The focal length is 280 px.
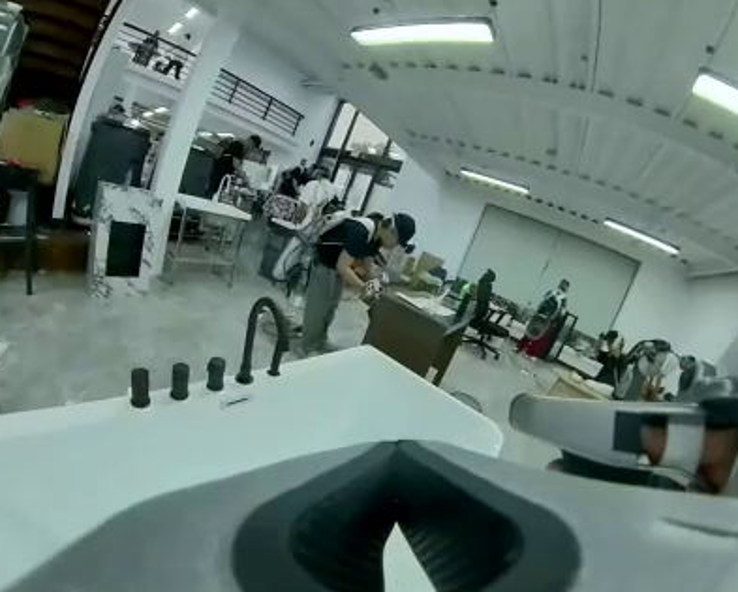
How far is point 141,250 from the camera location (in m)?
1.955

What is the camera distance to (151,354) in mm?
1569

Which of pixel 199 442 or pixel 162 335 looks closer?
pixel 199 442

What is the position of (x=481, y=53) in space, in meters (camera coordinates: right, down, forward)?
(0.879, -2.027, 1.845)

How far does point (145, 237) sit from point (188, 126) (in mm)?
1071

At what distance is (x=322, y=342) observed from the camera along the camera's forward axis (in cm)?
234.2

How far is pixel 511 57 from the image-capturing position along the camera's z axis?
1724 mm

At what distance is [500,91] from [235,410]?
2.943 meters

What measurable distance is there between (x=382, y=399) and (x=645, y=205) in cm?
420.6

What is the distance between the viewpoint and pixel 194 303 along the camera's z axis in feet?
7.712

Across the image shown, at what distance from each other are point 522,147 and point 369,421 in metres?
3.785

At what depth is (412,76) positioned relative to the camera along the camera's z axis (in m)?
2.537

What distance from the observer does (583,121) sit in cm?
200.9

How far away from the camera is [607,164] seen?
244.9 centimetres

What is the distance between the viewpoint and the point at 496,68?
6.404 ft

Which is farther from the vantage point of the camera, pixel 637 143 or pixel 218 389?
pixel 637 143

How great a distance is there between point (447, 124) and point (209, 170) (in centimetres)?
307.9

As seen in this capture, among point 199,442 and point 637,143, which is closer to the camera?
point 199,442

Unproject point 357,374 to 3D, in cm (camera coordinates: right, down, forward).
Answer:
(-5.3, 34.8, 122.8)

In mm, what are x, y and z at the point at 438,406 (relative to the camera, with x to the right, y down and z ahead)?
(297, 483, 1156)

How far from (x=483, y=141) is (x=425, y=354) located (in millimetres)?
3500
